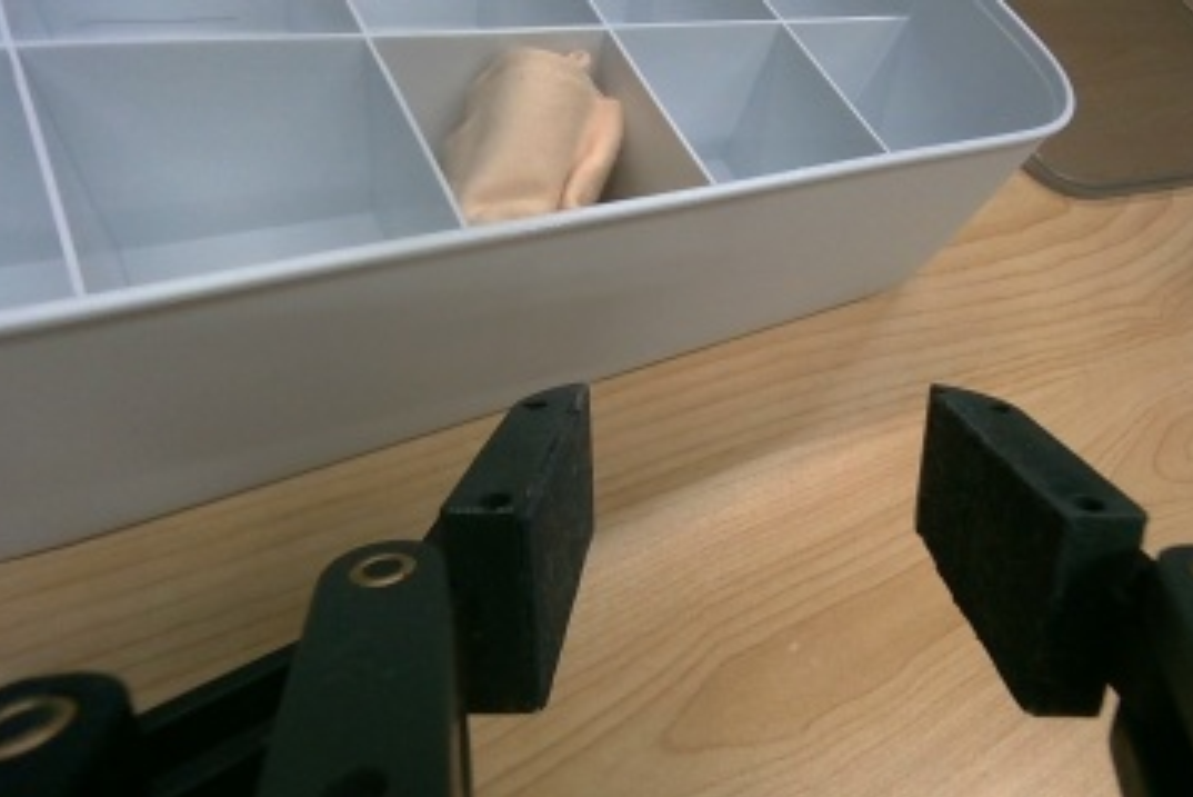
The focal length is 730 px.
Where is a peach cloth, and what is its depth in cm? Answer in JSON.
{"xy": [534, 141], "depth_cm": 16.7}
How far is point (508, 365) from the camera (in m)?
0.162
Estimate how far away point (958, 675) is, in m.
0.191
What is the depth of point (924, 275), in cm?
27.2
